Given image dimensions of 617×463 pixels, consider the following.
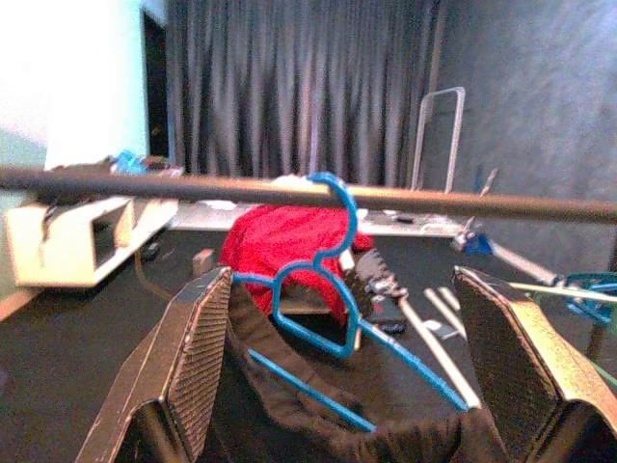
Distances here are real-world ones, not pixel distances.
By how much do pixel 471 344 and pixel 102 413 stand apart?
8.5 centimetres

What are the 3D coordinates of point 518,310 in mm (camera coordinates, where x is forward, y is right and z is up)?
(81, 44, -17)

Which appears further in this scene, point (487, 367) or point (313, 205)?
point (313, 205)

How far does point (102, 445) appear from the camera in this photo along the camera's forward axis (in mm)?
63

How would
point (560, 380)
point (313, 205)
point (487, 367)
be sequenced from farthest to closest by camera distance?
1. point (313, 205)
2. point (487, 367)
3. point (560, 380)

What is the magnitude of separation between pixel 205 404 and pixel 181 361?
16 millimetres

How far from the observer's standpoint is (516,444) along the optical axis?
7.8 centimetres

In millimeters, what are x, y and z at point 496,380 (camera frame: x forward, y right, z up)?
(87, 42, -34)

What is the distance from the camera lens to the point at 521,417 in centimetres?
7.6

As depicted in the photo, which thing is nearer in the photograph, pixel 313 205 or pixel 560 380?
pixel 560 380

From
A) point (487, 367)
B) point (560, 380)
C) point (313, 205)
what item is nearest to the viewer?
point (560, 380)

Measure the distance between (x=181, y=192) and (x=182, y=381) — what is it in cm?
22.2

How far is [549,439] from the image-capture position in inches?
2.75

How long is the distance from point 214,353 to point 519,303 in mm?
68

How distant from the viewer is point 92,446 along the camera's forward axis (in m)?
0.063

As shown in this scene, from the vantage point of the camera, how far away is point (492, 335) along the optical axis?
8.7 cm

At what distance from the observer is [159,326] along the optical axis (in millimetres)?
84

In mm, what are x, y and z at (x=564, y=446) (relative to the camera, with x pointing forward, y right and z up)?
(69, 45, -39)

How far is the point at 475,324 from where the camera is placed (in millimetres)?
97

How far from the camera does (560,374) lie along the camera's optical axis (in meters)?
0.067

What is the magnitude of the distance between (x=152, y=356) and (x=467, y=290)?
7.7 cm

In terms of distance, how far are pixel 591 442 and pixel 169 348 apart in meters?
0.077
